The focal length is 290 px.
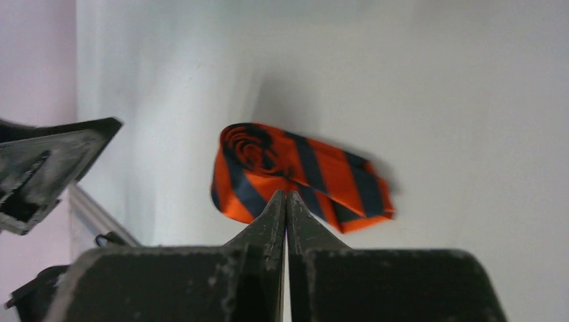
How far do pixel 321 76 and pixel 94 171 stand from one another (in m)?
0.520

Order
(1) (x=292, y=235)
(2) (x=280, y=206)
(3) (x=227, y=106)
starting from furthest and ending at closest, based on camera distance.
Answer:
(3) (x=227, y=106) > (2) (x=280, y=206) > (1) (x=292, y=235)

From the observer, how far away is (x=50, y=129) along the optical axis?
0.931ft

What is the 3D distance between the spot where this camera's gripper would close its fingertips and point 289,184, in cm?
10.1

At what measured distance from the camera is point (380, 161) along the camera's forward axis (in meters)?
0.228

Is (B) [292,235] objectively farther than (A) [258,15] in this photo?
No

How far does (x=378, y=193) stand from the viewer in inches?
8.69

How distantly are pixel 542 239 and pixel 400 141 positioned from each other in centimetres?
10.4

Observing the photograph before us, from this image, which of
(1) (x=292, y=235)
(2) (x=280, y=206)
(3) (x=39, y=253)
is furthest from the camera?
(3) (x=39, y=253)

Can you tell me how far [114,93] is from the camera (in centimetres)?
47.3

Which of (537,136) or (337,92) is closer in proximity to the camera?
(537,136)

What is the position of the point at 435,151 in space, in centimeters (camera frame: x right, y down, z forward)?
(10.5, -0.7, 20.4)

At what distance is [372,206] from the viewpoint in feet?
0.732

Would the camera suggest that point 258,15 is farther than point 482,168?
Yes

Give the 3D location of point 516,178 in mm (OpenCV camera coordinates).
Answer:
(143, 11, 178)

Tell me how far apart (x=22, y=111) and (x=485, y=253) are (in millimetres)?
741

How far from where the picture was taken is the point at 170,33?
0.365m

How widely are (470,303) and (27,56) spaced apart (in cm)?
72.2

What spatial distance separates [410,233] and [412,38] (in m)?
0.144

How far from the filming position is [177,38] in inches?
14.08

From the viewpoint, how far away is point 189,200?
1.267ft

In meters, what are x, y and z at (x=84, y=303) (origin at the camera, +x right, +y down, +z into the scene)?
(-0.022, 0.016, 0.031)

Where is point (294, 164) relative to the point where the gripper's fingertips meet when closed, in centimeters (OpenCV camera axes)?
(0.7, -1.6, 10.7)

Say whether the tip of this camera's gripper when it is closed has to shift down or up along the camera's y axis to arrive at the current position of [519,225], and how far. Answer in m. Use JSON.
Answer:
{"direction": "down", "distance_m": 0.022}

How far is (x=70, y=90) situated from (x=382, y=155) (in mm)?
645

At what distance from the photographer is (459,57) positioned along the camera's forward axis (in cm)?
18.8

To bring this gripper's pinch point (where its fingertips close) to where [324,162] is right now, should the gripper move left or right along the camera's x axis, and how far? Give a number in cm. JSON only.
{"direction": "right", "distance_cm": 3.2}
